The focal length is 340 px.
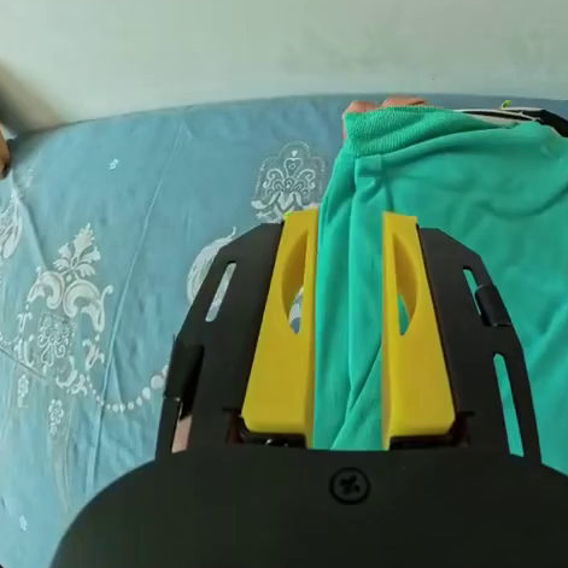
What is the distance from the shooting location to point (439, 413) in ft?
0.202

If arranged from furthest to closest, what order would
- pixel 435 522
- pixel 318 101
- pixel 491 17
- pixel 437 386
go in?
pixel 318 101 > pixel 491 17 > pixel 437 386 > pixel 435 522

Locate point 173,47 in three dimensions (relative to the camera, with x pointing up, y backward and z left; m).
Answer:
(0.409, -0.503, 0.221)

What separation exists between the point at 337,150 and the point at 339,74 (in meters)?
0.148

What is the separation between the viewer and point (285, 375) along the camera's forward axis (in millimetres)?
73

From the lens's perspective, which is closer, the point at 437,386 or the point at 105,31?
the point at 437,386

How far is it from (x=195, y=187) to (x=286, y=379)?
50.5 centimetres

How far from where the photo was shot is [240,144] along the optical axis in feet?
1.743

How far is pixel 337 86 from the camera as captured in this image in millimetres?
508

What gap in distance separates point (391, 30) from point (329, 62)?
0.384 ft

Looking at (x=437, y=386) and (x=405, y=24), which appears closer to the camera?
(x=437, y=386)

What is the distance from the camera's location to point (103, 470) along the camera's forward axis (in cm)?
41.4

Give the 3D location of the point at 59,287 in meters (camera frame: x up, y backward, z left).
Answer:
(-0.021, -0.551, 0.405)

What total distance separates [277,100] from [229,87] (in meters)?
0.105

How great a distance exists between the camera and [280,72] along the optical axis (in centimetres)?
51.1

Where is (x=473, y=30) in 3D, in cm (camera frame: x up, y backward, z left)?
(35.8, -33.8, -26.0)

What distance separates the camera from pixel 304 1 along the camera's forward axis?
37.5 centimetres

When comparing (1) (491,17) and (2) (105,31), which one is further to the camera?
(2) (105,31)

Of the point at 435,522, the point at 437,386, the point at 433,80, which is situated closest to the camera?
the point at 435,522

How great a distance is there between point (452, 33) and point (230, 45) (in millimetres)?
363

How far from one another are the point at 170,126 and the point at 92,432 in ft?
1.784

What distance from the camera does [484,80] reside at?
40.7 centimetres

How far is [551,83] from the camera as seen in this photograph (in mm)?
362
